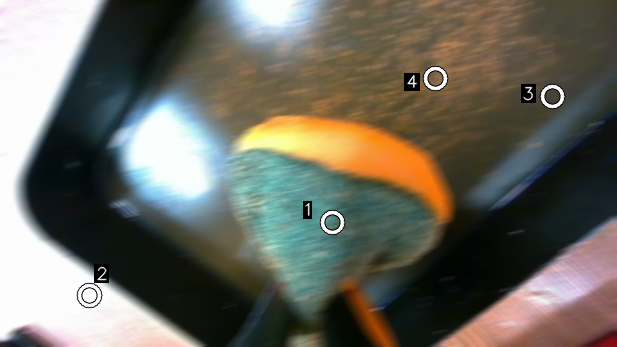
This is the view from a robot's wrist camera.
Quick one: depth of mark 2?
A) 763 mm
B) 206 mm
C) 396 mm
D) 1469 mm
B)
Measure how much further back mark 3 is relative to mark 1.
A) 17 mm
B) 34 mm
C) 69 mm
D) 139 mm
C)
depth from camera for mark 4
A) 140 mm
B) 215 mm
A)
